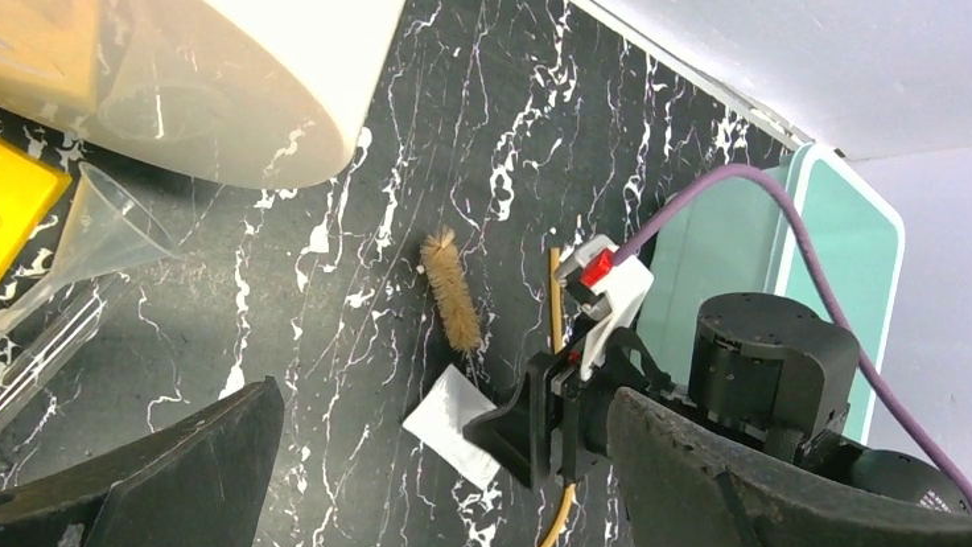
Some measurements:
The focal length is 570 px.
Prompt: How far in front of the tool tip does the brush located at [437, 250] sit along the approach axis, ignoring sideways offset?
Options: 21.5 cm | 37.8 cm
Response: 21.5 cm

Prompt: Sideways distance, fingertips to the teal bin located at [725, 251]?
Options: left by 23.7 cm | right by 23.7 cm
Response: right by 23.7 cm

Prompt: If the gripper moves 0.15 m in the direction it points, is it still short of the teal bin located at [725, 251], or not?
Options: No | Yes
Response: Yes

